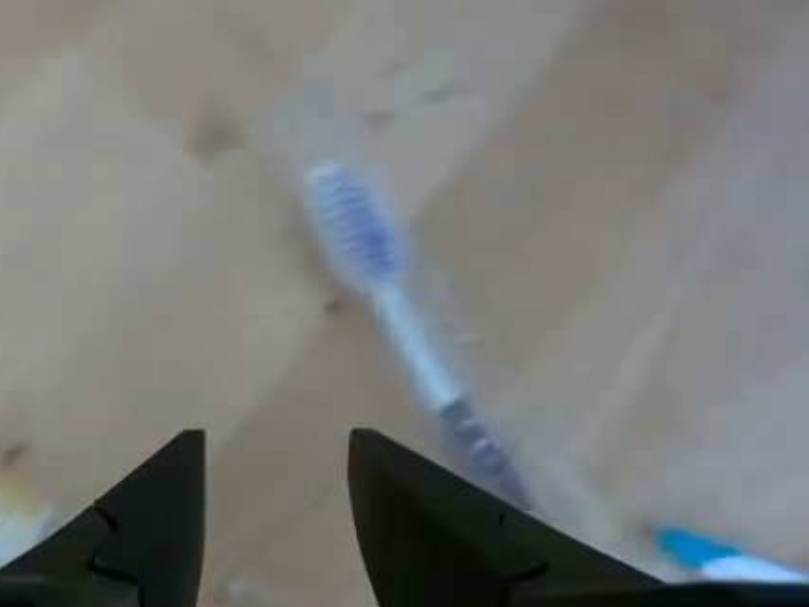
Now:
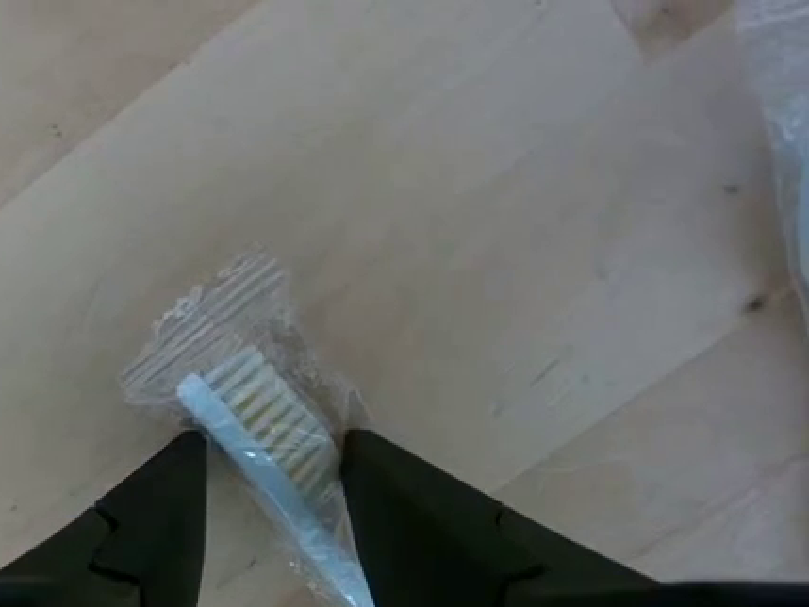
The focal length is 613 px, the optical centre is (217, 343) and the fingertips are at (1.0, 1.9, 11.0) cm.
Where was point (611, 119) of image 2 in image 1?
[193, 207]
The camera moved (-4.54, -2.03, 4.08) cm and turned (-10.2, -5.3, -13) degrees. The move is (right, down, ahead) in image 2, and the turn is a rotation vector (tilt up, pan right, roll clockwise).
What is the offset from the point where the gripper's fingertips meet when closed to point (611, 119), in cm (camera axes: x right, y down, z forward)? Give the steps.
In image 1: (193, 207)
Lens distortion: small
With the camera's turn undone = (193, 207) rotated by (10.2, 5.3, 13) degrees = (296, 91)
Disparity in x = 296 - 611 = -315 px
Pixels from centre = 296 - 217 = 79 px
Depth = (focal length * move right - pixels from centre * move ahead) / disparity = (613 * (-4.54) - 79 * 4.08) / (-315) = (-2783.02 - 322.32) / (-315) = -3105.34 / (-315) = 9.9 cm
Right of the camera = (x - centre x) * depth / focal length = (611 - 217) * 9.9 / 613 = 6.4 cm
Down from the camera = (y - centre y) * depth / focal length = (119 - 343) * 9.9 / 613 = -3.6 cm
From the fingertips = (right, down, depth) - fingertips = (6.4, -3.6, 9.9) - (1.0, 1.9, 11.0) = (5.4, -5.5, -1.1) cm
Is that point where the fingertips would close? no
